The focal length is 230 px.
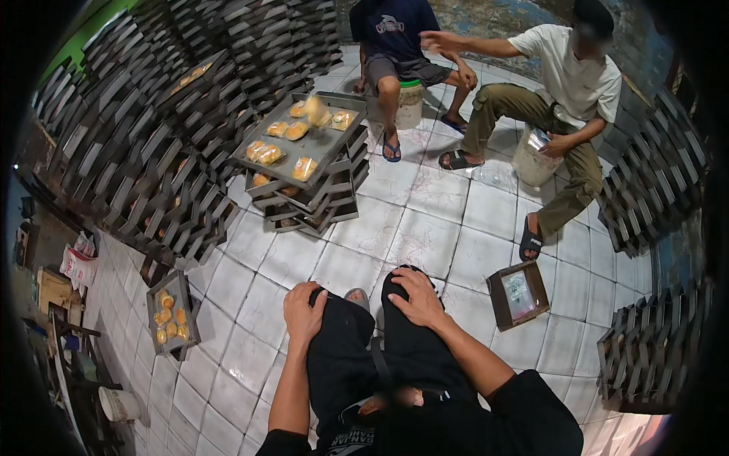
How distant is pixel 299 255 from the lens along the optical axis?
1152mm

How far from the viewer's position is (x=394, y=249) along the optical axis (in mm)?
1091

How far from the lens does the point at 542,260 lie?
37.09 inches

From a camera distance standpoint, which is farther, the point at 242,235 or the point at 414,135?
the point at 414,135

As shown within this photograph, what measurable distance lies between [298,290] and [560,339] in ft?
3.808

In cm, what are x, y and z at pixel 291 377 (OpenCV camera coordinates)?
(-14.8, 30.4, 39.1)

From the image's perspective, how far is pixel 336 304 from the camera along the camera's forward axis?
59.2cm

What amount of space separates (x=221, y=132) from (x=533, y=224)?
1.827 meters

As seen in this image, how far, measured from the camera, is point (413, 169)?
126.2 cm

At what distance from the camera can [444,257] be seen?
1.036 metres

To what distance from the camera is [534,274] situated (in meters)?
0.808

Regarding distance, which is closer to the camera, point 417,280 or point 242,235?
point 417,280

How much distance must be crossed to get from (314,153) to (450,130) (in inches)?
40.01

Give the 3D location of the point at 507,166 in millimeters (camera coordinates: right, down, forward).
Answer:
(885, -387, 1194)

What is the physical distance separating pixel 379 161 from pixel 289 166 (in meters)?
0.614

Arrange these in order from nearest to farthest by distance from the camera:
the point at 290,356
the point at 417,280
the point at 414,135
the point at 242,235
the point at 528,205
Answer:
1. the point at 290,356
2. the point at 417,280
3. the point at 528,205
4. the point at 242,235
5. the point at 414,135

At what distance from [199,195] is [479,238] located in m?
1.451

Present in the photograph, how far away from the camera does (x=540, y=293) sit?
76.2 centimetres

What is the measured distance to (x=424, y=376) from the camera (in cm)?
41.2

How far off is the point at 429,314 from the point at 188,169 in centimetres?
114.7

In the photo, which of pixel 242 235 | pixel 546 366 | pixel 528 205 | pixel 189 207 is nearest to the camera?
pixel 546 366

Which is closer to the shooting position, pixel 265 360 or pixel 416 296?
pixel 416 296

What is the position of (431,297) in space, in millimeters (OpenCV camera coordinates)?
(149, 151, 484)
